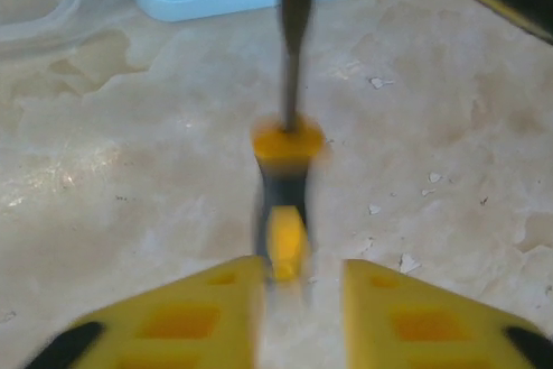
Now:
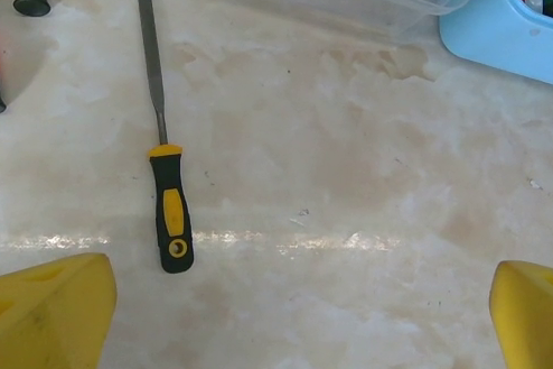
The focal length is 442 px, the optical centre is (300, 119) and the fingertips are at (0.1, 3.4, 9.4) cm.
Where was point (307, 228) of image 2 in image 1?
[20, 330]
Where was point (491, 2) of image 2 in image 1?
out of view
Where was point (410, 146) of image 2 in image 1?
[134, 172]
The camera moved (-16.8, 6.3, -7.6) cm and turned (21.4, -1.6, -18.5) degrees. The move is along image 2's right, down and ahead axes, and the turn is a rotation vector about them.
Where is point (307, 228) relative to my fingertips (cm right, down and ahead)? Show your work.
In image 1: (20, 330)
Lens distortion: small
Corrected for the turn = (20, 330) rotated by (-21.4, 1.6, 18.5) degrees = (-124, 438)
Shift in x = -124 - 307 = -431 px
Pixels from centre = -124 - 300 = -424 px
Depth = (focal length · move right - pixels from centre · move ahead) / shift = (442 · (-16.8) - (-424) · (-7.6)) / (-431) = (-7425.6 - 3222.4) / (-431) = -10648 / (-431) = 24.7 cm
Right of the camera = (x - centre x) · depth / focal length = (307 - 300) · 24.7 / 442 = 0.4 cm
Down from the camera = (y - centre y) · depth / focal length = (228 - 119) · 24.7 / 442 = 6.1 cm
Offset = (right, down, depth) - fingertips = (0.4, 6.1, 24.7) - (0.1, 3.4, 9.4) = (0.3, 2.7, 15.3) cm
Between the fingers? no
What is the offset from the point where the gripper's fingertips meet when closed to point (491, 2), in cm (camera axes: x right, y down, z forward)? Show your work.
In image 1: out of view, so can't triangulate
Depth by eye ≈ 26.1 cm
Right of the camera = (x - centre x) · depth / focal length = (491 - 300) · 26.1 / 442 = 11.3 cm
Down from the camera = (y - centre y) · depth / focal length = (2 - 119) · 26.1 / 442 = -6.9 cm
Offset = (right, down, depth) - fingertips = (11.3, -6.9, 26.1) - (0.1, 3.4, 9.4) = (11.2, -10.3, 16.7) cm
Between the fingers? no
